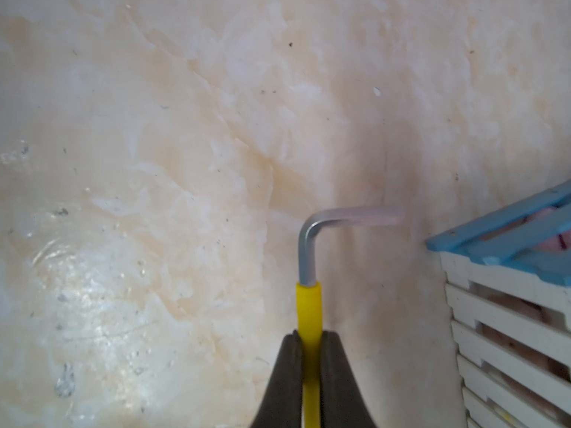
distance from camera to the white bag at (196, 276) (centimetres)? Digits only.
not in this picture
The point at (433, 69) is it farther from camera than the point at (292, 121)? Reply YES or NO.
YES
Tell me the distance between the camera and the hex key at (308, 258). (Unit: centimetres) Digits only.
8.7
